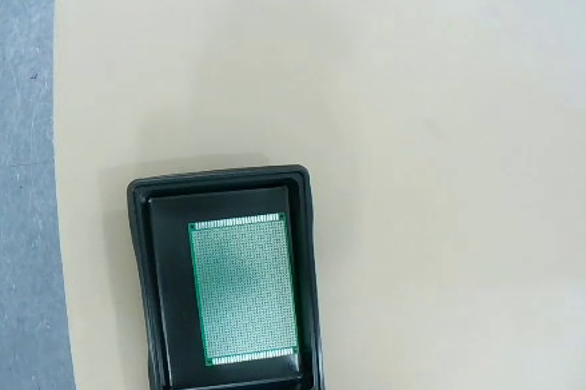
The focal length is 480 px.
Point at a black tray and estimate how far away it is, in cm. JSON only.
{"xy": [167, 206], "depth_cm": 38.3}
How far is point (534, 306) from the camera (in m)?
0.423
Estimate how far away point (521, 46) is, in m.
0.402
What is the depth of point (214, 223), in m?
0.388
